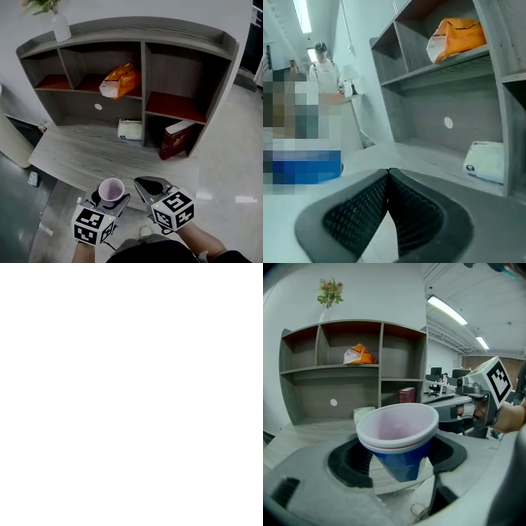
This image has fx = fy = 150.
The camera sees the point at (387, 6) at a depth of 66.8 centimetres.
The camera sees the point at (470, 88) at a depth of 43.4 centimetres.
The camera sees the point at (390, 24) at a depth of 46.4 centimetres.
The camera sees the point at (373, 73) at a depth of 120.8 centimetres.
